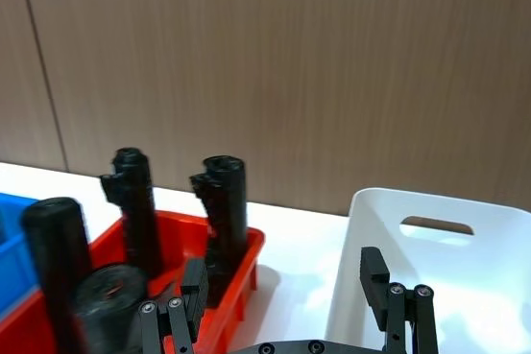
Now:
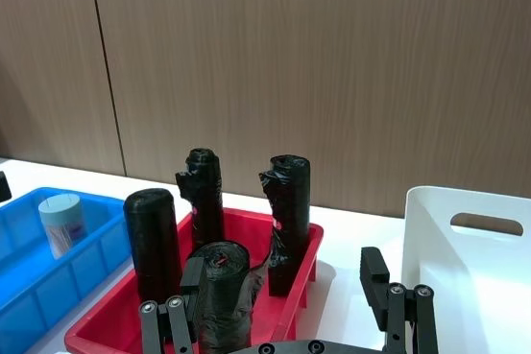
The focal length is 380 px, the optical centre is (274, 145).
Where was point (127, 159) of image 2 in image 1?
[68, 154]
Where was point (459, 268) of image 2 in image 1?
[408, 272]
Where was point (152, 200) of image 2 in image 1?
[55, 212]
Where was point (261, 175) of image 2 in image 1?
[192, 178]
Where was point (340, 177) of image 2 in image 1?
[292, 174]
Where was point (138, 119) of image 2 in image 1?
[77, 111]
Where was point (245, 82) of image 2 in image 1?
[189, 72]
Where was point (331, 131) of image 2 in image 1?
[282, 126]
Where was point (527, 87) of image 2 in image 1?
[482, 82]
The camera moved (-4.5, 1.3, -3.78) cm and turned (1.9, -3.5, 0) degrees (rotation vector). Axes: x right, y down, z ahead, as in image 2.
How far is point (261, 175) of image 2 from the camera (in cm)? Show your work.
In image 1: (192, 178)
Lens distortion: small
With the camera's turn undone = (192, 178) rotated by (-1.9, 3.5, 0) degrees = (216, 190)
Parallax in x = 216 - 261 = -45 px
Pixels from centre = 216 - 274 = -58 px
Depth = (focal length * move right - pixels from centre * move ahead) / parallax = (380 * (-4.5) - (-58) * (-3.78)) / (-45) = (-1710 - 219.24) / (-45) = -1929.24 / (-45) = 42.9 cm
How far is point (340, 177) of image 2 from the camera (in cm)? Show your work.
In image 1: (292, 174)
Lens distortion: small
With the camera's turn undone = (292, 174) rotated by (-1.9, 3.5, 0) degrees = (315, 187)
Parallax in x = 315 - 340 = -25 px
Pixels from centre = 315 - 274 = 41 px
Depth = (focal length * move right - pixels from centre * move ahead) / parallax = (380 * (-4.5) - 41 * (-3.78)) / (-25) = (-1710 - (-154.98)) / (-25) = -1555.02 / (-25) = 62.2 cm
